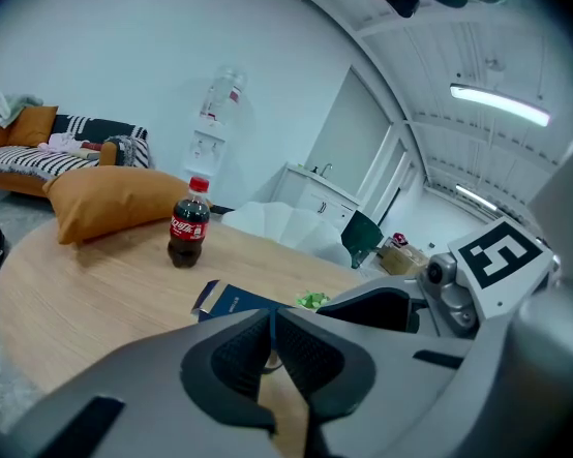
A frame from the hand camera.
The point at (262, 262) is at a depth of 0.38m.
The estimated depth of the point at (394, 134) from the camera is 2.36m.
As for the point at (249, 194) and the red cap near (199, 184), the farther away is the point at (249, 194).
